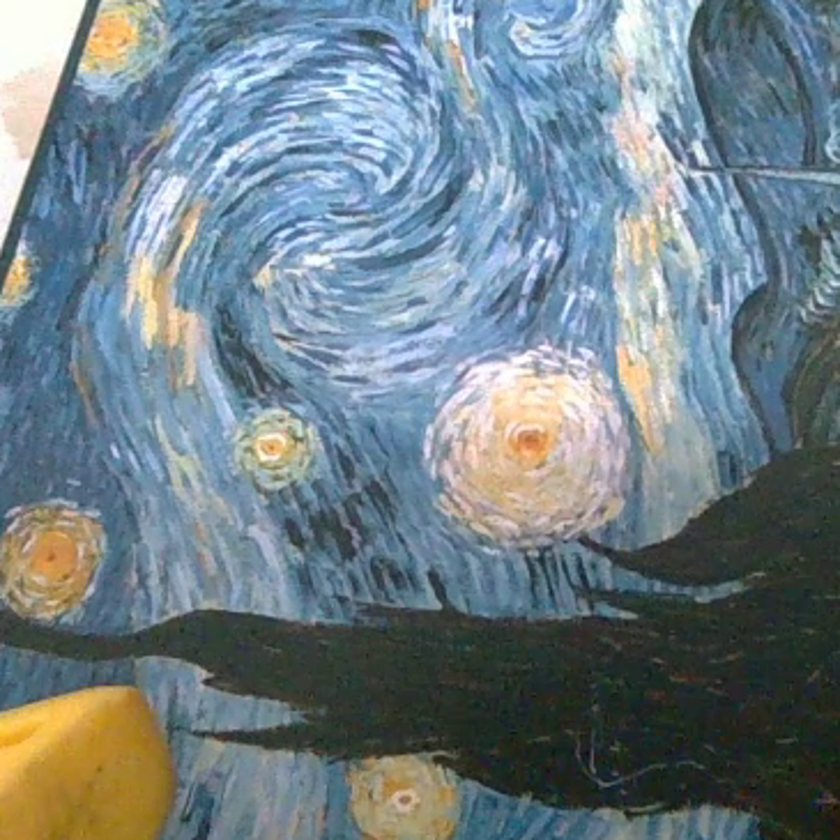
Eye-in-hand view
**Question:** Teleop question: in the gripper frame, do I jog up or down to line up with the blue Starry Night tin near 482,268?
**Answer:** up

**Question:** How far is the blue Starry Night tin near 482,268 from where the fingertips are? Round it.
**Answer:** 5 centimetres

